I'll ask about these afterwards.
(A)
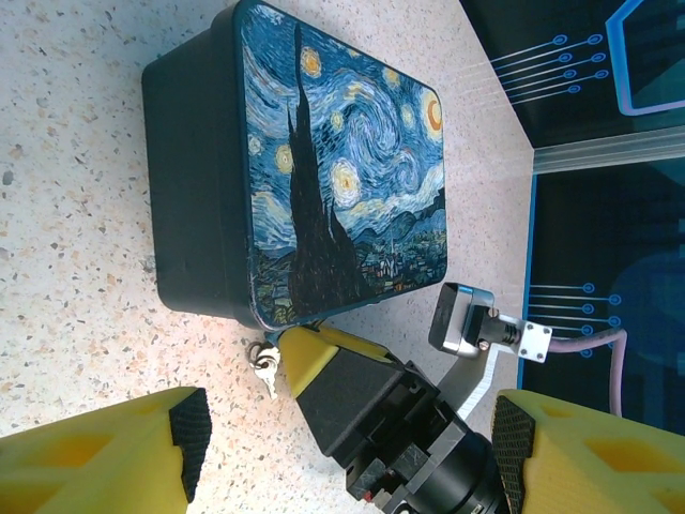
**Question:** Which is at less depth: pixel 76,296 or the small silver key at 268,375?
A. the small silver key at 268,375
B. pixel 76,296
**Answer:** B. pixel 76,296

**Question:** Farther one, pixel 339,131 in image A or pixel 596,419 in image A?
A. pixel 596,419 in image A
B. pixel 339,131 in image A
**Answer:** B. pixel 339,131 in image A

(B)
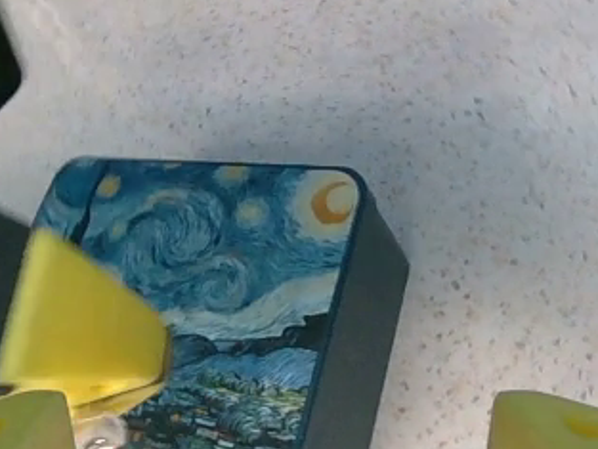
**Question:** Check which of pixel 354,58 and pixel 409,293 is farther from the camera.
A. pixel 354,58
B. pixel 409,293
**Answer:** A. pixel 354,58

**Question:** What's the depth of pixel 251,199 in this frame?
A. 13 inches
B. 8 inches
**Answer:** A. 13 inches

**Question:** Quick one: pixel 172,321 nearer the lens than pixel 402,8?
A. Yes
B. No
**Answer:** A. Yes

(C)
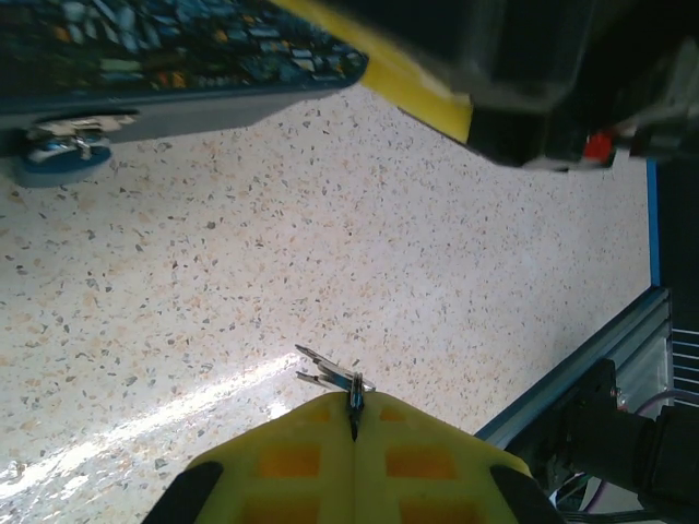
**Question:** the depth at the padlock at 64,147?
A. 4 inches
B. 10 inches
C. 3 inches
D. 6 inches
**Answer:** A. 4 inches

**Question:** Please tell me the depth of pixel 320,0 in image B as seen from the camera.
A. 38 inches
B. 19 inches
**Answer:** B. 19 inches

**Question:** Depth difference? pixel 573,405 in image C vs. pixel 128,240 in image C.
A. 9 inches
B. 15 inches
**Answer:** A. 9 inches

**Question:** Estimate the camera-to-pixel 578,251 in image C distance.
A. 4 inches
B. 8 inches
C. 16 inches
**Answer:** C. 16 inches

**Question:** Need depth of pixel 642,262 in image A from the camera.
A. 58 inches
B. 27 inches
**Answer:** B. 27 inches

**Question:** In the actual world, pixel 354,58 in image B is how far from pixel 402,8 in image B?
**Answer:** 2 inches

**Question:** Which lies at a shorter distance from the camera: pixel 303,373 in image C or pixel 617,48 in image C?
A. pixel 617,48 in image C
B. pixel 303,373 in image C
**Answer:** A. pixel 617,48 in image C

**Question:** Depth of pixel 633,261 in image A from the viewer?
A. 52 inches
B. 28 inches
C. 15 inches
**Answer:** B. 28 inches

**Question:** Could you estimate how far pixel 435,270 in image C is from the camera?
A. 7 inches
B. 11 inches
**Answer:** B. 11 inches

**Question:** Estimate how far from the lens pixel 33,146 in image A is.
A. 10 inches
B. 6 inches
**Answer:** B. 6 inches

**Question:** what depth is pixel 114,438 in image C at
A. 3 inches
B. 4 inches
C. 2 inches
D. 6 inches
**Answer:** D. 6 inches

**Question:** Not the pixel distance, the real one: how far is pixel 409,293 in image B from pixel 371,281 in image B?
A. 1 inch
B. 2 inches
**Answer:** B. 2 inches

